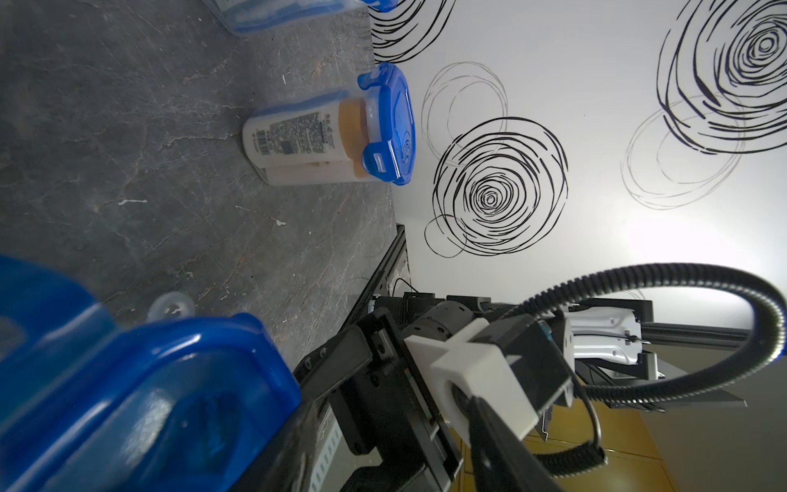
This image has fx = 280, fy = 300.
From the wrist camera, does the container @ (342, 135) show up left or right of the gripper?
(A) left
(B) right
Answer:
(A) left
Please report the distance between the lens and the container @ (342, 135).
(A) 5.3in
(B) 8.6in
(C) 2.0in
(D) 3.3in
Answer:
(B) 8.6in
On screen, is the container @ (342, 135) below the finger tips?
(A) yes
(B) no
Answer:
(B) no
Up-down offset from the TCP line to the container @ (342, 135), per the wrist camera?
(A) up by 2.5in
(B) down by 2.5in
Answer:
(A) up by 2.5in
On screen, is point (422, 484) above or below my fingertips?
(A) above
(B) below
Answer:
(B) below
